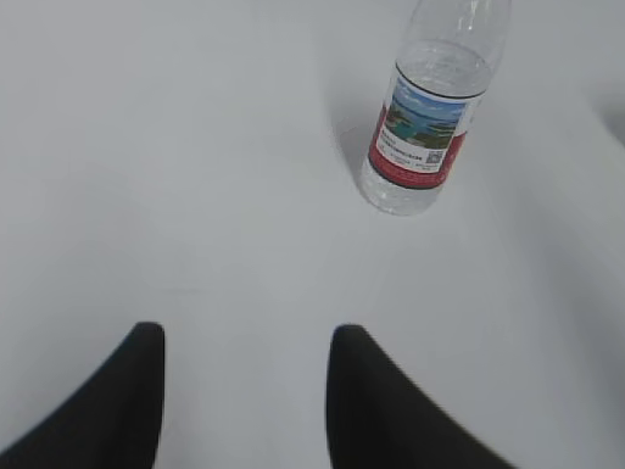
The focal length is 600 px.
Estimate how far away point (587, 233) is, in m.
0.465
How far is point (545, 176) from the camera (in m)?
0.506
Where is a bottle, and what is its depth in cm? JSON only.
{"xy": [435, 91], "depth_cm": 37.9}
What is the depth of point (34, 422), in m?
0.343
